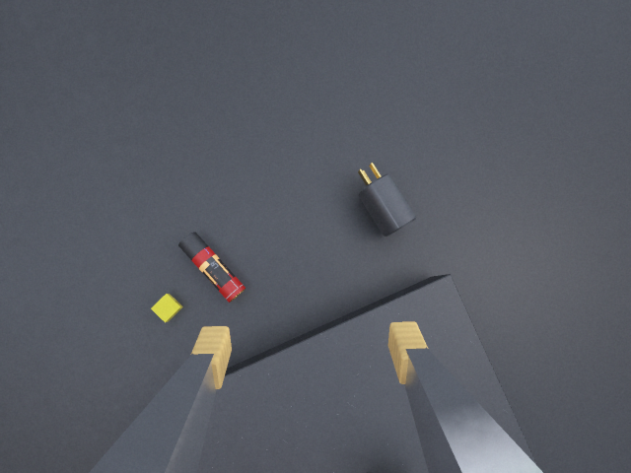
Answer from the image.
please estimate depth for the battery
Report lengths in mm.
298 mm

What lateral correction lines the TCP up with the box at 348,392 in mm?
right: 30 mm

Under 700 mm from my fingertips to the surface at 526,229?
yes

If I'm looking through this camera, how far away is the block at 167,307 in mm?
296 mm

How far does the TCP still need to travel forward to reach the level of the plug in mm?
203 mm

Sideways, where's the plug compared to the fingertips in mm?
right: 67 mm

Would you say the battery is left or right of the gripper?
left

